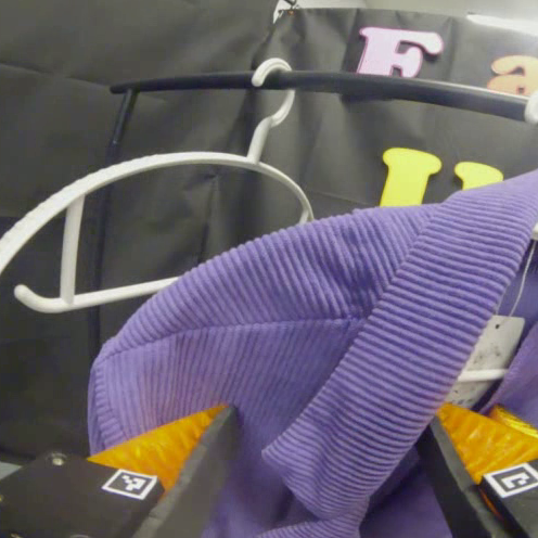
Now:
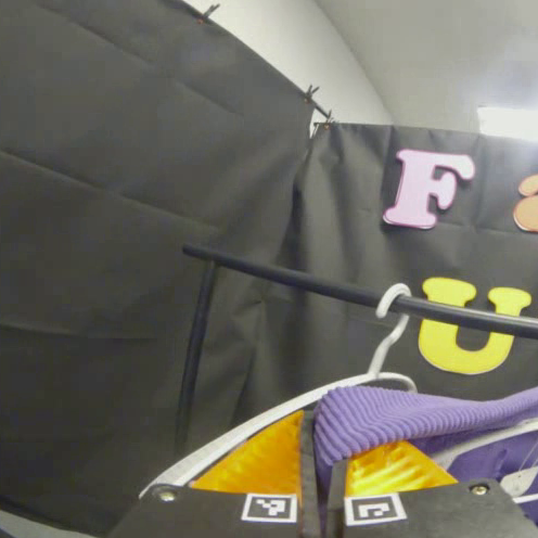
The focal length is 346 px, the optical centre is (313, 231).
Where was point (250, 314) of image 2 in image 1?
[200, 189]
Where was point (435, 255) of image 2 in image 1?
[397, 125]
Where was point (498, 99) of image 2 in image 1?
[487, 5]
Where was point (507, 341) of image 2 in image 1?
hidden
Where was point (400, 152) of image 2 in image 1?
[364, 29]
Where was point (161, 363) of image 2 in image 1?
[108, 245]
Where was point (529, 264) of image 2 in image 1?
[502, 141]
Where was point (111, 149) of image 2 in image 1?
[58, 38]
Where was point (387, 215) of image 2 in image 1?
hidden
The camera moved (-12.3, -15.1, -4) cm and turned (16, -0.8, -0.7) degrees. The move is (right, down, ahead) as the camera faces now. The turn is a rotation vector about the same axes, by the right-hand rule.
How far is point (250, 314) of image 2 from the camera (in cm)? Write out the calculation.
Match in image 1: (200, 189)
Lens distortion: too large to triangulate
Depth by eye ≈ 103.8 cm
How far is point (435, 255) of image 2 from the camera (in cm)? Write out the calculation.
Match in image 1: (397, 125)
Lens distortion: too large to triangulate
Depth by eye ≈ 104.2 cm
